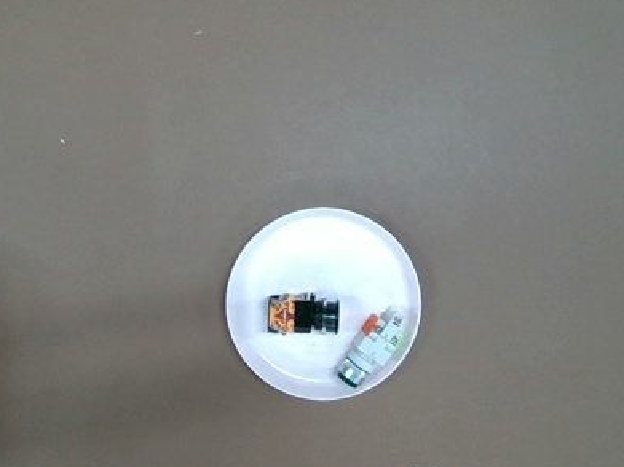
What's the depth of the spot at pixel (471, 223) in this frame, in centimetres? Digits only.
60.5
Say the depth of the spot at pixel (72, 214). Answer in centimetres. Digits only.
59.0
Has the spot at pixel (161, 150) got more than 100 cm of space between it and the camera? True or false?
false
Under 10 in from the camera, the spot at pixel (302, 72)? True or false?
false
